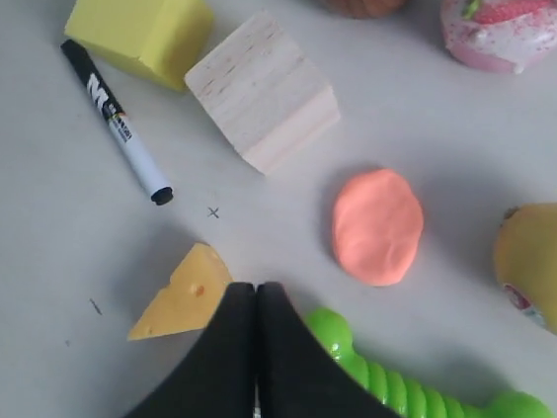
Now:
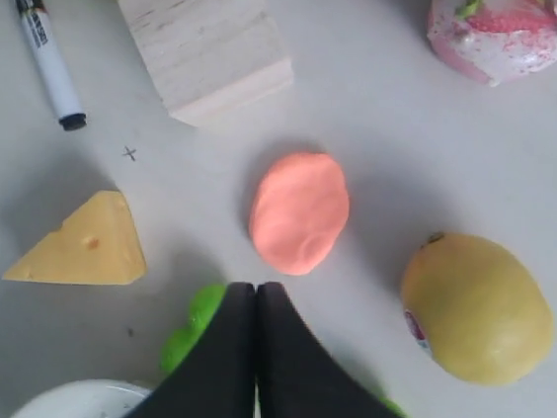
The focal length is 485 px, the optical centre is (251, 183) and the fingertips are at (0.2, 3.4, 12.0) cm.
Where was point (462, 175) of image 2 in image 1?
[518, 156]
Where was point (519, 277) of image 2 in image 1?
out of view
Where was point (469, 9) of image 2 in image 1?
[472, 7]
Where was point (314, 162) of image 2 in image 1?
[377, 178]
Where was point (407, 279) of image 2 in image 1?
[497, 255]
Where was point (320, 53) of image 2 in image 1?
[357, 88]
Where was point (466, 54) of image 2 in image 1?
[484, 49]
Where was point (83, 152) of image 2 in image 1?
[175, 221]
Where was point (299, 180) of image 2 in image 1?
[368, 197]
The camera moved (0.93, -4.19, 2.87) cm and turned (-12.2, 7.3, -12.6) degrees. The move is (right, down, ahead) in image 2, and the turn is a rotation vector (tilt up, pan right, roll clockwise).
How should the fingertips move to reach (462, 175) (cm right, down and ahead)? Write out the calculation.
Same point in image 1: (518, 156)
Lens distortion: small
With the camera's turn undone = (518, 156) rotated by (12.2, -7.3, 12.6) degrees = (458, 106)
Shift in y = 106 - 175 = -69 px
Pixels from centre = 106 - 183 = -77 px
Depth = (focal length · move down - pixels from centre · move ahead) / shift = (485 · (-4.19) - (-77) · 2.87) / (-69) = (-2032.15 - (-220.99)) / (-69) = -1811.16 / (-69) = 26.2 cm
Right of the camera = (x - centre x) · depth / focal length = (462 - 251) · 26.2 / 485 = 11.4 cm
Down from the camera = (y - centre y) · depth / focal length = (175 - 183) · 26.2 / 485 = -0.4 cm
From the fingertips = (right, down, depth) - fingertips = (11.4, -0.4, 26.2) - (0.2, 3.4, 12.0) = (11.2, -3.8, 14.2) cm
If I closed now, would that point be between the fingertips? no
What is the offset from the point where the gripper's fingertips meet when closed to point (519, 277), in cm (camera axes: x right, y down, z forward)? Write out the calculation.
Same point in image 1: out of view, so can't triangulate
Depth by eye ≈ 21.2 cm
Right of the camera ≈ 11.6 cm
Down from the camera ≈ 4.0 cm
From the fingertips = (right, down, depth) - fingertips = (11.6, 4.0, 21.2) - (0.2, 3.4, 12.0) = (11.4, 0.6, 9.2) cm
If I closed now, would that point be between the fingertips? no
